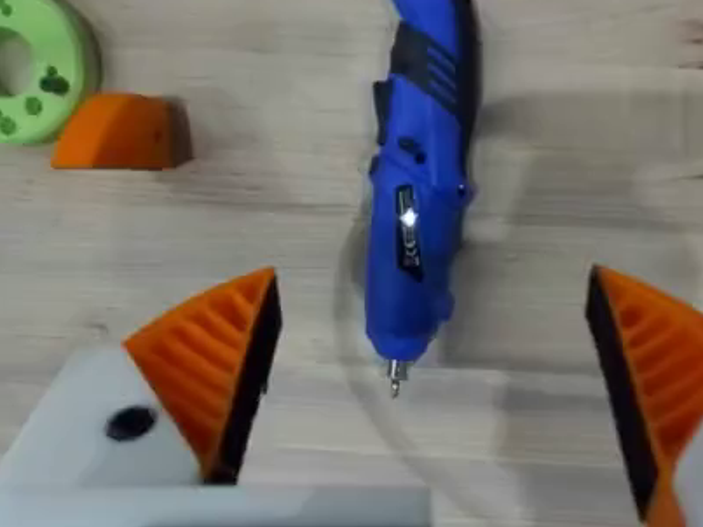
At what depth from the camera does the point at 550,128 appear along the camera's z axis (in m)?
0.352

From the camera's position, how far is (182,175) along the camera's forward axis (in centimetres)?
38.7

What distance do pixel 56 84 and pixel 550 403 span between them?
33.3 cm

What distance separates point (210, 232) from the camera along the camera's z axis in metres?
0.390

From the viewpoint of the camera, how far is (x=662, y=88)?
0.339m

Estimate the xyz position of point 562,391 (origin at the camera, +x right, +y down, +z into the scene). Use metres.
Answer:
(0.126, 0.077, 0.372)

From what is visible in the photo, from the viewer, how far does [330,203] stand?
1.236 ft

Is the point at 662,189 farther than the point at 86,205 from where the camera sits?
No

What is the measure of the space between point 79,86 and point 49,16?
39mm

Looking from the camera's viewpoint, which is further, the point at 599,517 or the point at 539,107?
the point at 599,517

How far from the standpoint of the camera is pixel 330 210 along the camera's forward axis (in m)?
0.377

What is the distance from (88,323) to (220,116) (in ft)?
0.497

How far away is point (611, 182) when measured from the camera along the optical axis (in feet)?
1.150

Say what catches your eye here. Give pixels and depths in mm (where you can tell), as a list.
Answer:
- blue screwdriver (417, 194): 326 mm
- flat green ring-shaped disc (9, 60)

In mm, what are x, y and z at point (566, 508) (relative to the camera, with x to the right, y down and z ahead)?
(132, 151, 382)

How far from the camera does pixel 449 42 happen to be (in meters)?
0.319

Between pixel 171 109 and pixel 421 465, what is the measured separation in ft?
0.850
